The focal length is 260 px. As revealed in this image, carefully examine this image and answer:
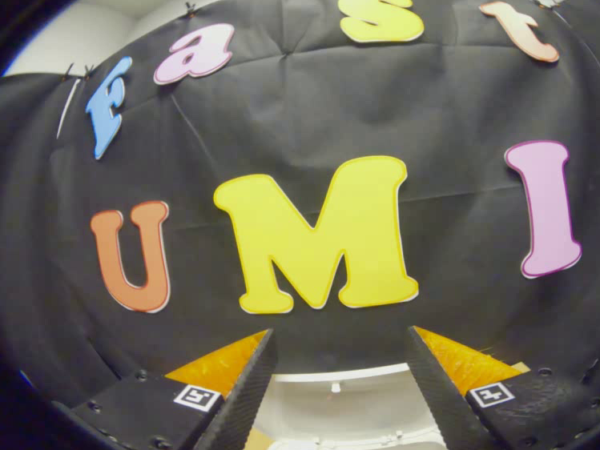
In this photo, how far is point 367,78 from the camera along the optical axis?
0.40 meters

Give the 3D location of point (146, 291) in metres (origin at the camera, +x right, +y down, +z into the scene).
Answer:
(-0.367, 0.171, 0.508)

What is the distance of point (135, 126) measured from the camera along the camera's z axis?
0.50 metres

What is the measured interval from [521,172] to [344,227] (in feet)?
1.14

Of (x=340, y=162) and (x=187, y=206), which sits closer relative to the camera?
(x=340, y=162)

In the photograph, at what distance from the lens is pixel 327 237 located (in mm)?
428

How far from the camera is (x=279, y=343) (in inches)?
18.31

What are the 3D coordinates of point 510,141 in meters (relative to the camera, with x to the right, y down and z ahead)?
(0.374, -0.178, 0.327)

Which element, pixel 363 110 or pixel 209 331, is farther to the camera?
pixel 209 331

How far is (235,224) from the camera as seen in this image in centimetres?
46.2

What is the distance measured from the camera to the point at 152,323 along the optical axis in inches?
20.13

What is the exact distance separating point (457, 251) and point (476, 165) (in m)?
0.18

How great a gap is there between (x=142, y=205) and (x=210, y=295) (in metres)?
0.27

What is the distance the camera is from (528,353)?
13.68 inches

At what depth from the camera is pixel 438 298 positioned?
0.39 metres

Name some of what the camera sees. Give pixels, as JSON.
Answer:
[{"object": "raised lid", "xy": [340, 408]}]

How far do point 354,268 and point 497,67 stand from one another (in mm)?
560

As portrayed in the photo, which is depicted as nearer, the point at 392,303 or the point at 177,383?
the point at 177,383
